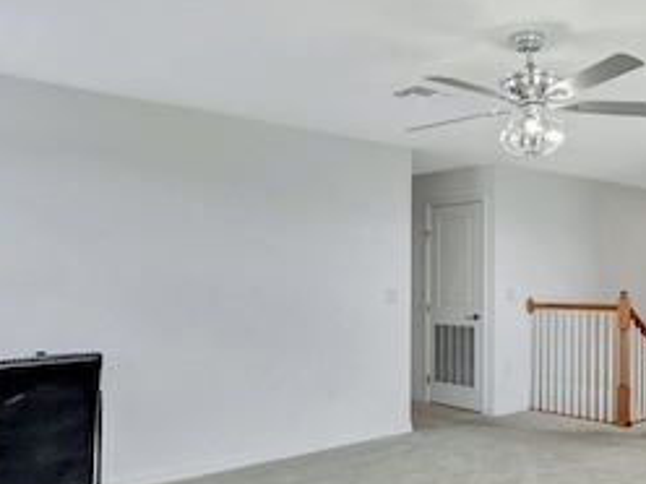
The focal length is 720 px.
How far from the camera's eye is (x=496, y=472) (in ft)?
15.6

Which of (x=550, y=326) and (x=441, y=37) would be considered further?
(x=550, y=326)

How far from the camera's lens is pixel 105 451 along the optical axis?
4.74 meters

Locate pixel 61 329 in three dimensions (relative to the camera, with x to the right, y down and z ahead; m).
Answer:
(-1.49, 0.54, 4.70)

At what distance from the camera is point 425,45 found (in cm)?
350

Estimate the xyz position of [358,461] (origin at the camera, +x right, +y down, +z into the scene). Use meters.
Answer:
(0.29, 1.60, 5.18)

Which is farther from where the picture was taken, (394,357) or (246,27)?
(394,357)

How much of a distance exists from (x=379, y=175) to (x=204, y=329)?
1905mm

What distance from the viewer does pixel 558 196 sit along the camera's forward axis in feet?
23.6

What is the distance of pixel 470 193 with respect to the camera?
22.7 feet

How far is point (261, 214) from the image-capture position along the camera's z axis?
17.8ft

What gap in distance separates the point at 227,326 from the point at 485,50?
8.99 ft

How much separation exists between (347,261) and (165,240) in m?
1.46

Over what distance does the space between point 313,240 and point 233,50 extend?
2086 mm

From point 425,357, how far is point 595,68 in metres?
5.09

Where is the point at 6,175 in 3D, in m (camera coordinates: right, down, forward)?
(-1.72, -0.36, 4.59)

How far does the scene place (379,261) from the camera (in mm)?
5999

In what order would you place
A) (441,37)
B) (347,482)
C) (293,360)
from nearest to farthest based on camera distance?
1. (441,37)
2. (347,482)
3. (293,360)

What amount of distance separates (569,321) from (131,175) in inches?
170

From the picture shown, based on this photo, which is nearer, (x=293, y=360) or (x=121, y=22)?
(x=121, y=22)

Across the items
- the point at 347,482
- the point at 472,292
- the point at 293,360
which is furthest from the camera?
the point at 472,292

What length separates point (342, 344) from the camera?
5.78 meters

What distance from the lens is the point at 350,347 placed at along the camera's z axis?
582 cm
